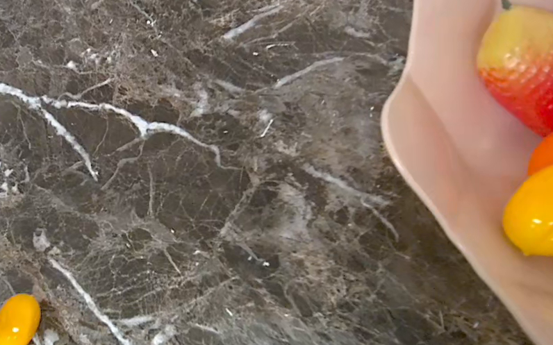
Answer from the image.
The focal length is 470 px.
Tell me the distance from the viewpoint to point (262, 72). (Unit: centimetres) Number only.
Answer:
31.9
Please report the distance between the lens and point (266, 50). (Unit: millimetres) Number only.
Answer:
326
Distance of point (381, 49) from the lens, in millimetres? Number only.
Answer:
316
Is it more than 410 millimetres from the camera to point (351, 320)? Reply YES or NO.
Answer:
NO
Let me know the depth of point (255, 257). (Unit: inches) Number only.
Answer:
10.7
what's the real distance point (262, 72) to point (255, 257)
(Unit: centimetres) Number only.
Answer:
11.5
